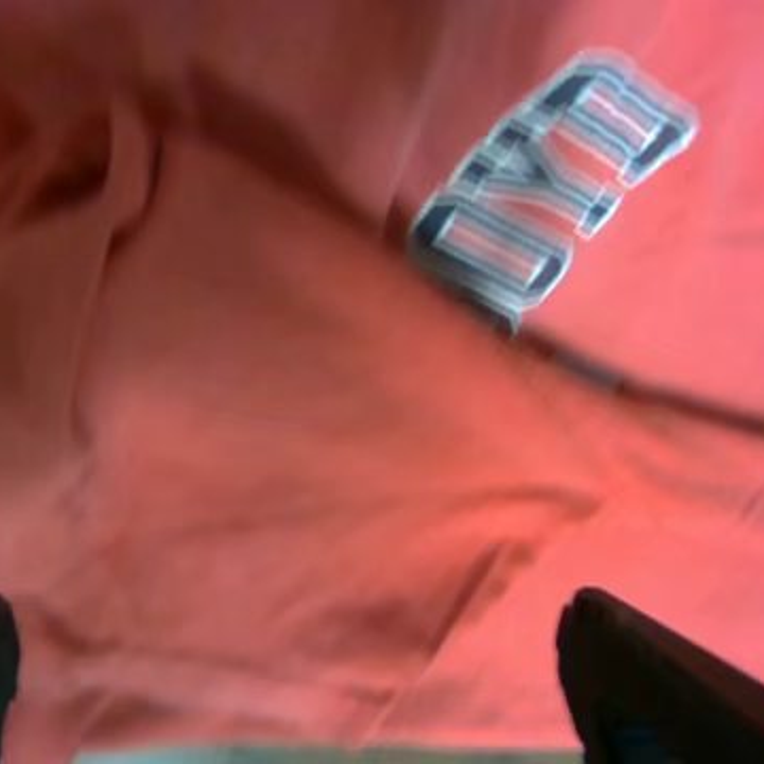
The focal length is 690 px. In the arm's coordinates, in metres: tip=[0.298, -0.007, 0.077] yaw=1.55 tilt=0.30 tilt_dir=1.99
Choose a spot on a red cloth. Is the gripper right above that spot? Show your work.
Red cloth: pixel (164, 423)
Going straight down, the gripper lands at: (205, 438)
Offset right in the picture ≈ -0.009 m
Offset up in the picture ≈ 0.005 m
Picture right, in the arm's axes = (cos(yaw), sin(yaw)) = (cos(1.55), sin(1.55)) = (0.021, 1.000)
Picture up, in the arm's axes = (-sin(yaw), cos(yaw)) = (-1.000, 0.021)
Move = offset right × picture right + offset up × picture up = -0.009 × (0.021, 1.000) + 0.005 × (-1.000, 0.021) = (-0.005, -0.009) m
Target = tip + move = (0.298, -0.007) + (-0.005, -0.009) = (0.293, -0.016) m
Length of the move = √((-0.005)² + (-0.009)²) = 0.010 m
Lined up (within 0.02 m)? 0.010 < 0.02, so yes
